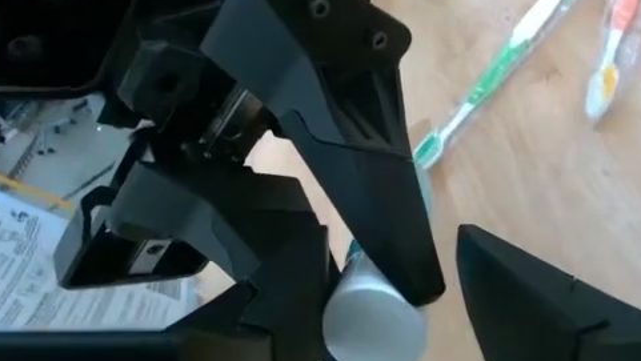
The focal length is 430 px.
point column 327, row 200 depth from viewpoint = 34.4 cm
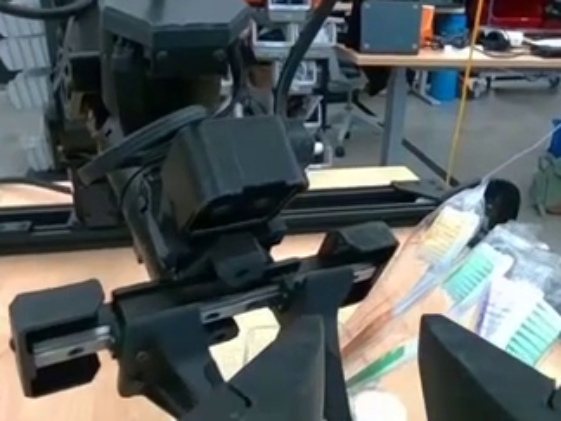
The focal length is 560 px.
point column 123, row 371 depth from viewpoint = 22.6 cm
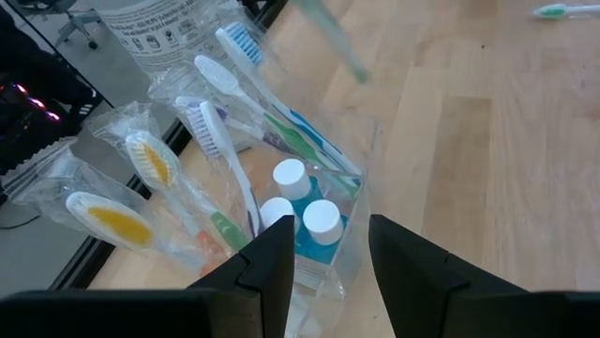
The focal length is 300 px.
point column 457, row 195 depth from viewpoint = 26.8 cm
